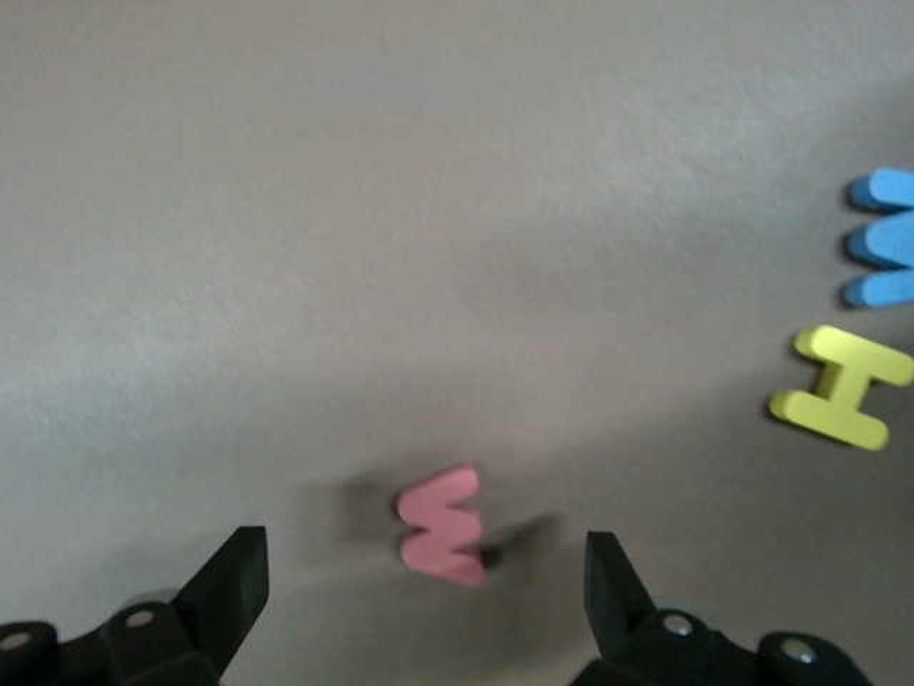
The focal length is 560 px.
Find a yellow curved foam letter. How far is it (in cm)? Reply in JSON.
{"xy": [854, 360], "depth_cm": 15.9}
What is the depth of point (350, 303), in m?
0.167
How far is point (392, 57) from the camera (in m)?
0.160
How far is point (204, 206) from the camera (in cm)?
16.5
